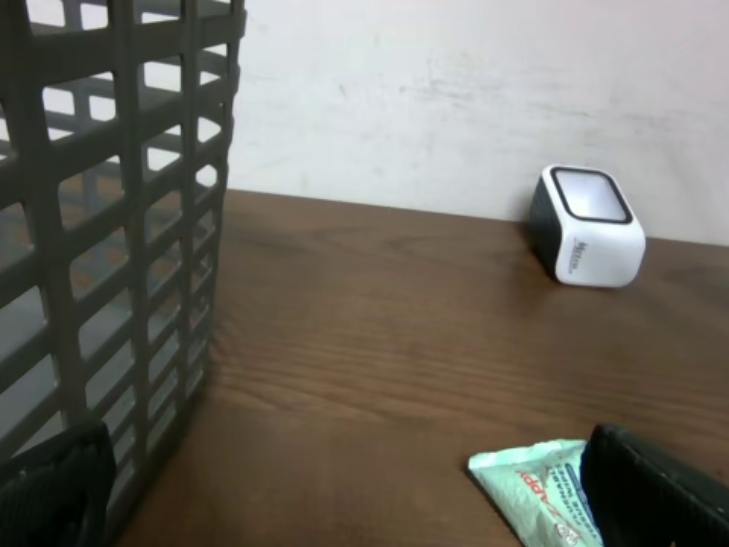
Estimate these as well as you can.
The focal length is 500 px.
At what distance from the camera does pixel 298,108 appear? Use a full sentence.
The range from the camera to pixel 298,108 is 0.570 metres.
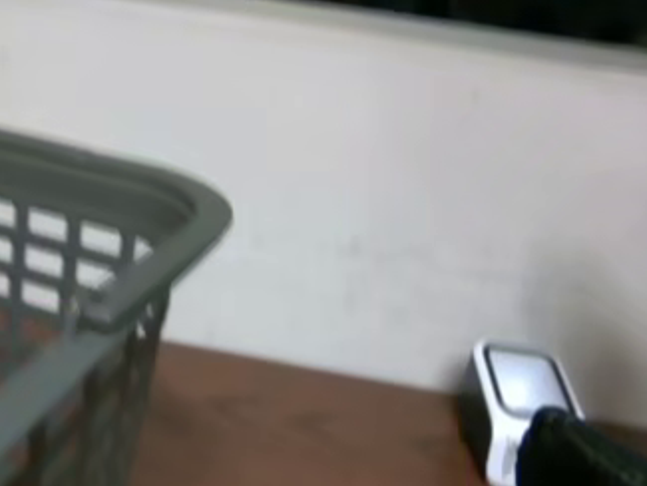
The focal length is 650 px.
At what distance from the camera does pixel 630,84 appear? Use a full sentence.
The range from the camera to pixel 630,84 is 0.649 metres.
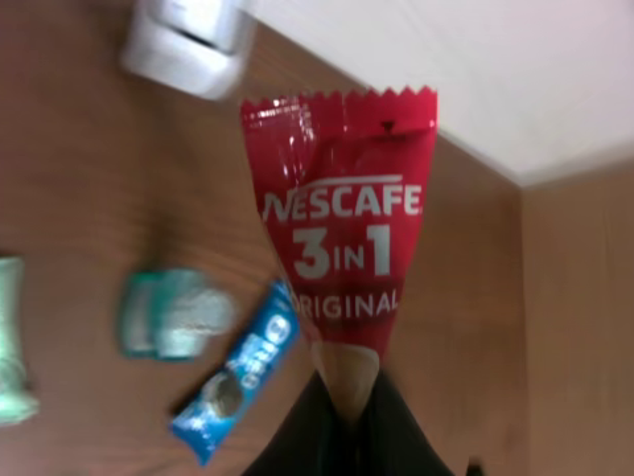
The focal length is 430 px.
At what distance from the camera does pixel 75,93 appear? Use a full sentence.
The range from the camera to pixel 75,93 is 0.424 metres.
